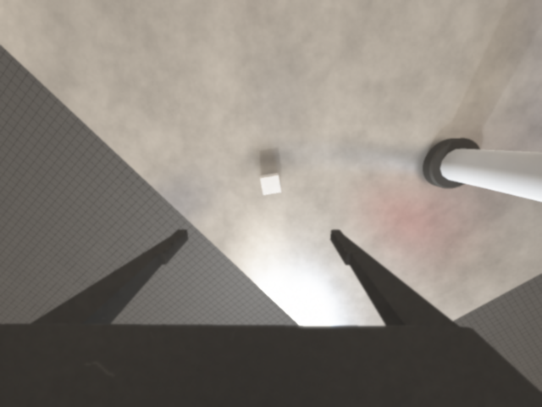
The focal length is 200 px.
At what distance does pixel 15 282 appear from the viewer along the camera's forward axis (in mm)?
1378

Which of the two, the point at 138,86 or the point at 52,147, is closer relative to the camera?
the point at 138,86

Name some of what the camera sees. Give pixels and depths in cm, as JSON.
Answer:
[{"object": "block", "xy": [270, 183], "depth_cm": 35.9}]

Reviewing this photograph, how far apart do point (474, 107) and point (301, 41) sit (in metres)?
0.318

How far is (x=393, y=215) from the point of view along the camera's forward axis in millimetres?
404

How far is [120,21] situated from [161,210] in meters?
1.048

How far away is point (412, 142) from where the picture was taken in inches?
14.23

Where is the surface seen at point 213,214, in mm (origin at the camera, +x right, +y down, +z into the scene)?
(-117, 22, 407)

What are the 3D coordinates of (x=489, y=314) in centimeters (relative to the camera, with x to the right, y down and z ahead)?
(156.7, 79.1, 142.1)

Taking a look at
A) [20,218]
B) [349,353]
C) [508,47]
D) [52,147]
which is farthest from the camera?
[20,218]

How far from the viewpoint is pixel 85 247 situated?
1.289 meters

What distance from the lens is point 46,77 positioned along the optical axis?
336 millimetres

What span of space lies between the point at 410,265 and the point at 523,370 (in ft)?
7.810

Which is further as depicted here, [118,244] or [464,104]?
[118,244]

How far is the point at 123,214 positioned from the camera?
1.219 meters

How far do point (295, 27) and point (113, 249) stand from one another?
5.115 ft

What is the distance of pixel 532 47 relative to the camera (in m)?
0.317

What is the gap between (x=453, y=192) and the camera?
0.389 metres
